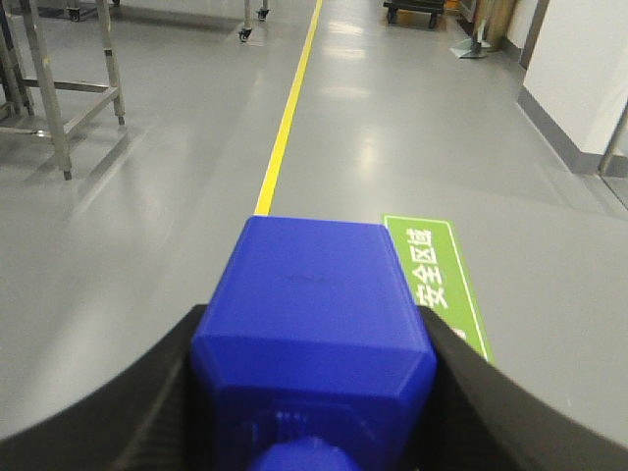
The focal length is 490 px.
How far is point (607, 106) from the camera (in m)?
2.244
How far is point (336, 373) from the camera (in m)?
0.088
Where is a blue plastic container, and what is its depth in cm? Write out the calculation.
Pixel: (312, 347)
Edge pixels: (192, 343), (430, 343)
Size in pixels = 430 - 192 = 238 px
Physical size ~ 4.5 cm
Distance from the camera = focal length * physical size / size in pixels = 490 * 4.5 / 238 = 9.3 cm
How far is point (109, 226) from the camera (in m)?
1.781
